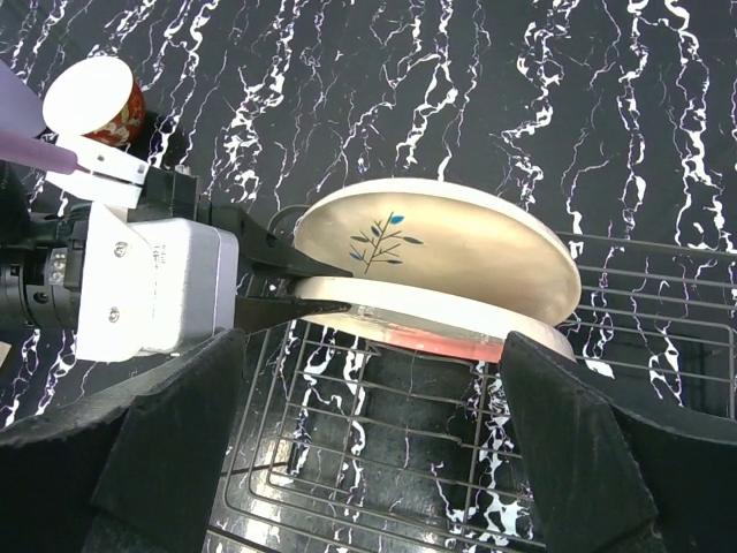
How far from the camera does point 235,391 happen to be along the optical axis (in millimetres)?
141

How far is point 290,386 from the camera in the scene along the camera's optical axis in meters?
0.441

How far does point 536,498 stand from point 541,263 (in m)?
0.182

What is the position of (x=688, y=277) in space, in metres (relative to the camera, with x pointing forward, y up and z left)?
(0.412, 0.004, -0.291)

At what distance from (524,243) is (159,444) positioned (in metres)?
0.224

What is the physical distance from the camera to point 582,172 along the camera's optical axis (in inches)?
18.21

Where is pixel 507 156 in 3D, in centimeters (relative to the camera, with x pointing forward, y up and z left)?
(48.3, 13.5, -14.4)

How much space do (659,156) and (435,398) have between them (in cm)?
33.4

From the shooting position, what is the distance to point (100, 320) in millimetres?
138

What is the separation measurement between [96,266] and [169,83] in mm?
567

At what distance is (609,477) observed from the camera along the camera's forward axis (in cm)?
7.9

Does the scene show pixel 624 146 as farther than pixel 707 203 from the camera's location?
Yes

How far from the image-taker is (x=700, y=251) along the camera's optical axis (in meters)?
0.412

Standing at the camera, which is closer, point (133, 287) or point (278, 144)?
point (133, 287)

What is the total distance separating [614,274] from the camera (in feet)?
1.391

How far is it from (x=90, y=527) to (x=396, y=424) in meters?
0.361

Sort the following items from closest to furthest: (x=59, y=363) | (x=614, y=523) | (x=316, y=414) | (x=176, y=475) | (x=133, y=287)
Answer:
(x=614, y=523) → (x=176, y=475) → (x=133, y=287) → (x=316, y=414) → (x=59, y=363)

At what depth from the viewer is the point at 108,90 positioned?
1.849ft

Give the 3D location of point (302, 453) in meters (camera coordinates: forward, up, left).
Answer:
(0.419, -0.160, 0.066)

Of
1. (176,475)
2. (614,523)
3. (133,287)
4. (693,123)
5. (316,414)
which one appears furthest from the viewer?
(693,123)

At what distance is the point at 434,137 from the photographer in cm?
50.5

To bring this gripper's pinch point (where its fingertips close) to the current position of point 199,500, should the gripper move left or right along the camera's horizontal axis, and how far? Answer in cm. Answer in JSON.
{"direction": "left", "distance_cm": 4.2}

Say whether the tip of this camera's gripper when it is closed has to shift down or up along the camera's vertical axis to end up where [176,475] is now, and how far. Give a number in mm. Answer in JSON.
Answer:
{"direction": "down", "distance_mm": 24}

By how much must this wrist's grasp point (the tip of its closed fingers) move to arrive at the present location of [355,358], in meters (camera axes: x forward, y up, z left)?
(0.290, -0.056, 0.016)

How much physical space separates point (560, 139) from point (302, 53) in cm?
34.0

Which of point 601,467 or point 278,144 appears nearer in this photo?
point 601,467

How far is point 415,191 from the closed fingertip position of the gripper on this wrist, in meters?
0.131
